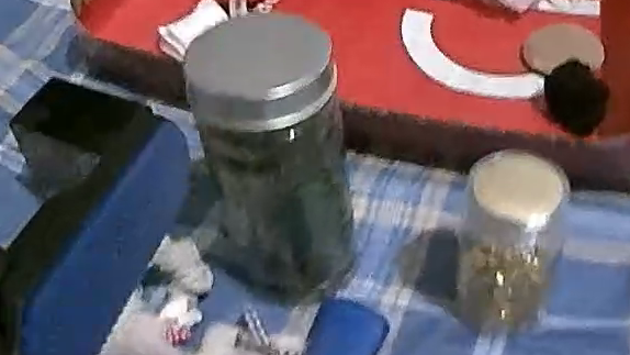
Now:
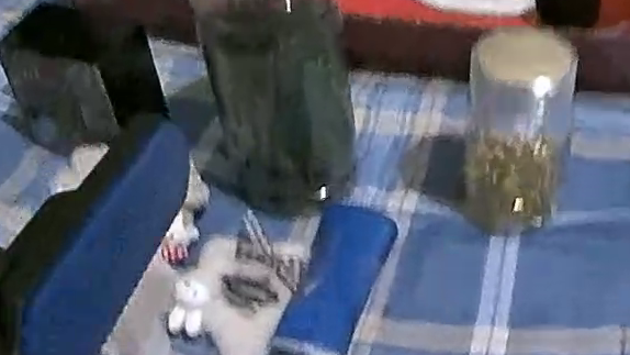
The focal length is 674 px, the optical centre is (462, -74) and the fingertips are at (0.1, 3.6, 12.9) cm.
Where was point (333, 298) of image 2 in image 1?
out of view
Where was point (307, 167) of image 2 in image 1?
[305, 268]
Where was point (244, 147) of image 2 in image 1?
[245, 235]
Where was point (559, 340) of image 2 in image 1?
out of view
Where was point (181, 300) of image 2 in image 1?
out of view
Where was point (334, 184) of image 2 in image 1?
[332, 278]
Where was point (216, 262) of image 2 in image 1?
[217, 348]
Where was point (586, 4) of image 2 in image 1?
[594, 98]
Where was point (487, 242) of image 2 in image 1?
[474, 343]
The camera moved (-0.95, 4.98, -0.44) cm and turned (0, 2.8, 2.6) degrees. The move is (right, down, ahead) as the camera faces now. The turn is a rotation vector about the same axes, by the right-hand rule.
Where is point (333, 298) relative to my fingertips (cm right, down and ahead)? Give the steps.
Same point in image 1: out of view, so can't triangulate
Depth by eye ≈ 21.0 cm
Right of the camera ≈ -4.6 cm
Down from the camera ≈ 13.1 cm
From the fingertips = (right, down, depth) - fingertips = (-4.6, 13.1, 21.0) - (0.1, 3.6, 12.9) = (-4.7, 9.5, 8.1) cm
Between the fingers? no
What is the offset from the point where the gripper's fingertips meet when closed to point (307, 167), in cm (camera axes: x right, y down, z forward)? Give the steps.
Same point in image 1: (305, 268)
Lens distortion: too large to triangulate
Depth by eye ≈ 25.6 cm
Right of the camera ≈ -6.3 cm
Down from the camera ≈ 9.7 cm
From the fingertips = (right, down, depth) - fingertips = (-6.3, 9.7, 25.6) - (0.1, 3.6, 12.9) = (-6.4, 6.1, 12.7) cm
Between the fingers? no
